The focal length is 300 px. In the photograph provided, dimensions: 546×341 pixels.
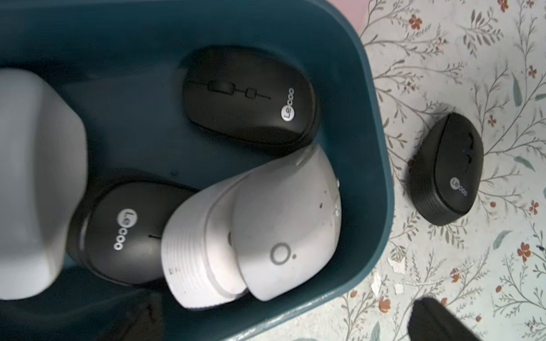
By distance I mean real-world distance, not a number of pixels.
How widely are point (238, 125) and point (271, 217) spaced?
68 millimetres

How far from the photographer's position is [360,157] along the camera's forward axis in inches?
7.57

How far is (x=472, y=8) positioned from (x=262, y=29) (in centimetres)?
24.5

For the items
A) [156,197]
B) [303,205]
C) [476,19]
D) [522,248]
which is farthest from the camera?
[522,248]

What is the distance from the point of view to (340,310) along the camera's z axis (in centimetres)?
24.5

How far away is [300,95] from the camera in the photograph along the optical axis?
19.5cm

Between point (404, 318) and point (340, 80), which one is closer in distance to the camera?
point (340, 80)

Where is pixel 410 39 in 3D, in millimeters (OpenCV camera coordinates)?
(127, -114, 264)

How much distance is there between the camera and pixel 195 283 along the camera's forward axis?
0.504ft

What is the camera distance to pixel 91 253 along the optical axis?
16.1 cm

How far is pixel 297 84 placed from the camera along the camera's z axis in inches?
7.67

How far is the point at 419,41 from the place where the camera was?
268 millimetres

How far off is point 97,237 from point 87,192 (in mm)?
23

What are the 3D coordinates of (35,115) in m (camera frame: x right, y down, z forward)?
(-0.117, -0.026, 0.149)

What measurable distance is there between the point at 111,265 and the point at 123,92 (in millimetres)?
98

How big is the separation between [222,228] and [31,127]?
0.104m

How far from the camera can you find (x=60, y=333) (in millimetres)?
176

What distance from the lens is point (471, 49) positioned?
0.287m

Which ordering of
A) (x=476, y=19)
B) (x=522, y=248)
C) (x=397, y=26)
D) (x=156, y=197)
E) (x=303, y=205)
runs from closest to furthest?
(x=303, y=205), (x=156, y=197), (x=397, y=26), (x=476, y=19), (x=522, y=248)

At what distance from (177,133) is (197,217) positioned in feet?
0.233

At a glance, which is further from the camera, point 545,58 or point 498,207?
point 545,58

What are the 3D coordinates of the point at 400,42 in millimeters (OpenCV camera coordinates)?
(115, -109, 260)

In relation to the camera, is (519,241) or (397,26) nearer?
(397,26)
